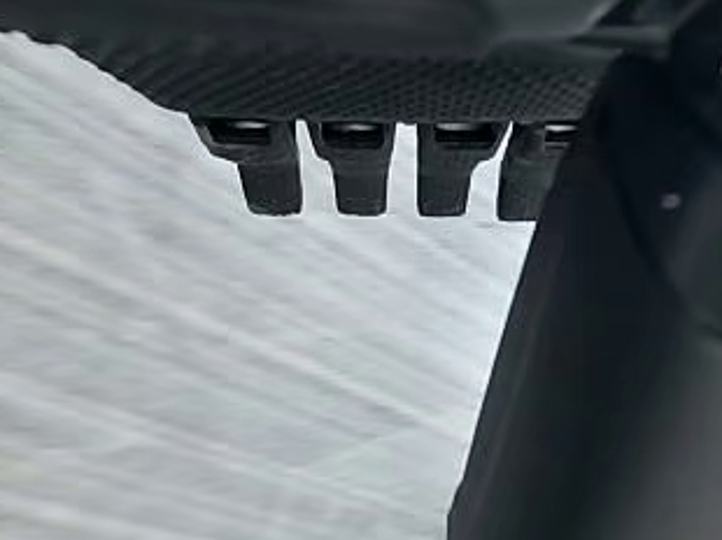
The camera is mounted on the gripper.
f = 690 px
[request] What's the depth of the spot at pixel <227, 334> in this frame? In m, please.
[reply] The camera sees the spot at pixel <227, 334> at a depth of 0.685 m.
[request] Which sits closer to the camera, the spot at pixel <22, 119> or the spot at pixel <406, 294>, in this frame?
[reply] In this photo, of the spot at pixel <22, 119> and the spot at pixel <406, 294>, the one closer to the camera is the spot at pixel <22, 119>.
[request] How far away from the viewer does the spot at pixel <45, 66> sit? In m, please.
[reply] The spot at pixel <45, 66> sits 0.624 m from the camera.
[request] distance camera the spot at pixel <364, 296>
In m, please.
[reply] Measured from the camera, the spot at pixel <364, 296> is 0.789 m away.
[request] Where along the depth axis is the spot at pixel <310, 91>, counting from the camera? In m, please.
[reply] The spot at pixel <310, 91> appears at a camera distance of 0.081 m.
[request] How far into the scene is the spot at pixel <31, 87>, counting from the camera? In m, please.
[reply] The distance from the camera to the spot at pixel <31, 87> is 0.616 m.
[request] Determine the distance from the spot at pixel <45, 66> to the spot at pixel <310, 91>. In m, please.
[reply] A string stretched from the spot at pixel <45, 66> to the spot at pixel <310, 91> would measure 0.621 m.
